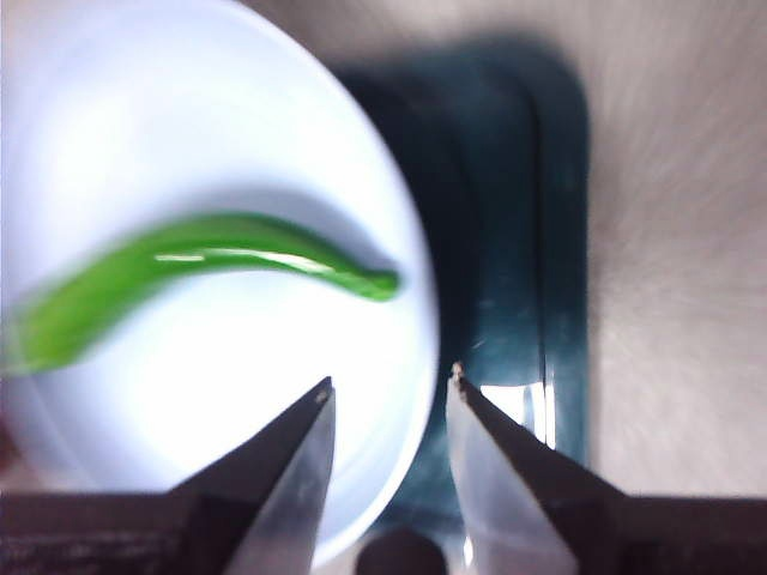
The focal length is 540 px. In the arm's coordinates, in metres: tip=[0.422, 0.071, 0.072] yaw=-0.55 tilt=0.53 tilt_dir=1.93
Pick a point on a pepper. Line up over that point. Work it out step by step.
Pepper: pixel (73, 314)
Going straight down, the gripper lands at: (466, 371)
Offset right in the image: about -0.142 m
Offset up in the image: about 0.012 m
Image right, in the arm's axes = (cos(yaw), sin(yaw)) = (cos(-0.55), sin(-0.55)) = (0.853, -0.523)
Image up, in the arm's axes = (-sin(yaw), cos(yaw)) = (0.523, 0.853)
Move = offset right * image right + offset up * image up = -0.142 * (0.853, -0.523) + 0.012 * (0.523, 0.853) = (-0.115, 0.085) m
Goal = tip + move = (0.422, 0.071) + (-0.115, 0.085) = (0.307, 0.156) m
Length of the move = sqrt((-0.115)^2 + 0.085^2) = 0.143 m
Lined up to begin with (within 0.02 m)? 0.143 >= 0.02, so no
